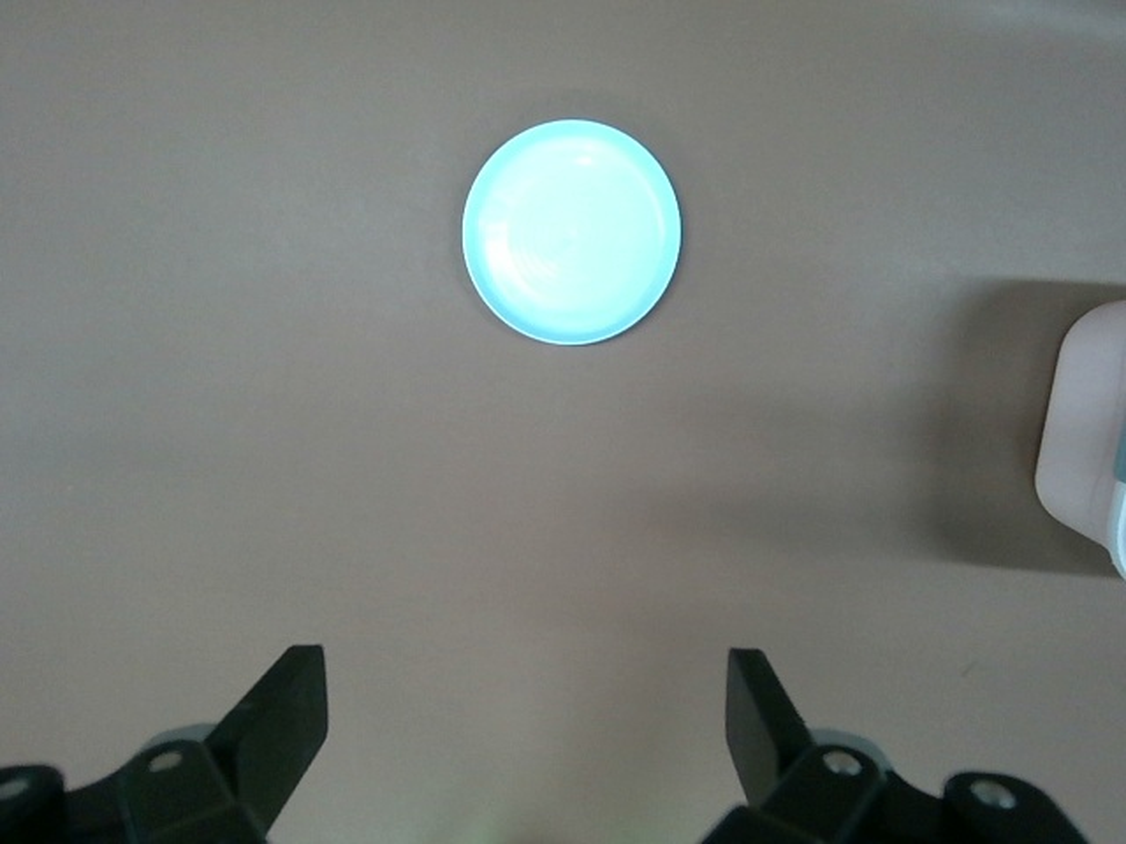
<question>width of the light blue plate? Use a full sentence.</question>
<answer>The light blue plate measures 18.5 cm across.</answer>
